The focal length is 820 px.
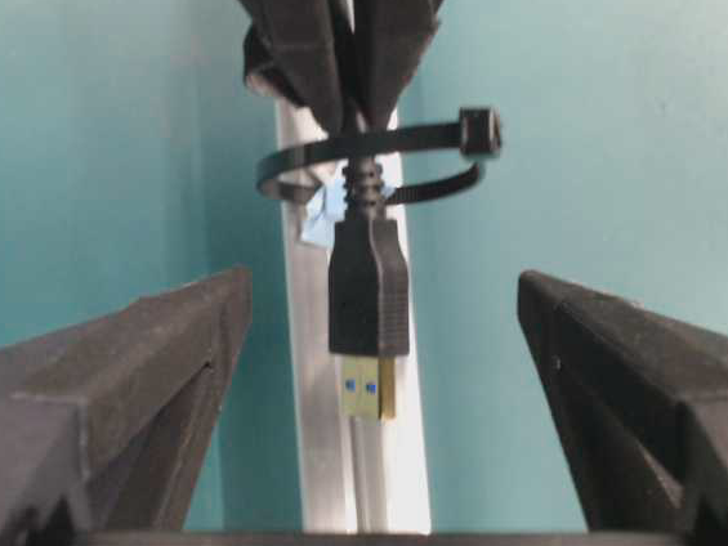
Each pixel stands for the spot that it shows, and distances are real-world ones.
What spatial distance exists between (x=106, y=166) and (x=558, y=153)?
4.88 inches

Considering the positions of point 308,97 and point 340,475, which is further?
point 340,475

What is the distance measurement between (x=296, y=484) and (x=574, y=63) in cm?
13.9

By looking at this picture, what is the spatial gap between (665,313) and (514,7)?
9.6 cm

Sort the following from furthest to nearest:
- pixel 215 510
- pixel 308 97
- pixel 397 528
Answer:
pixel 215 510
pixel 397 528
pixel 308 97

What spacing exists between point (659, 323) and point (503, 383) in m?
0.118

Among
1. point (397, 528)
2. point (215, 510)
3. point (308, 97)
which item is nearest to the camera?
point (308, 97)

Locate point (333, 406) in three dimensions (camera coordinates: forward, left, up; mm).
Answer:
(194, 7, -31)

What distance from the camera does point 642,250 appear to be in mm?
228

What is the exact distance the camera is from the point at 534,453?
22.2cm

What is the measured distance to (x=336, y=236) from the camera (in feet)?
0.528

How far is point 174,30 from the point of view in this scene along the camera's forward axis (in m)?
0.222

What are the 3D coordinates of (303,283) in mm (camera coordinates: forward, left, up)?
(197, 15, -3)

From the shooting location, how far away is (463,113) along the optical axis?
124mm

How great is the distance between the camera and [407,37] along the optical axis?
0.466 feet

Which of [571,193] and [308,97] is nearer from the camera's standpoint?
[308,97]

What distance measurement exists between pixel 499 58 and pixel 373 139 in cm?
10.9

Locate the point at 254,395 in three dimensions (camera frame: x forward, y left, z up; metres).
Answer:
(0.218, 0.029, -0.033)

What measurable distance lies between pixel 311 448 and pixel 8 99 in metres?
0.123

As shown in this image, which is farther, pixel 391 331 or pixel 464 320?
pixel 464 320

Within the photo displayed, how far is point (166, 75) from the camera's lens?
0.221m

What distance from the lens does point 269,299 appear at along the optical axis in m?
0.220

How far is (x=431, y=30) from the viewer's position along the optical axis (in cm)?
14.2
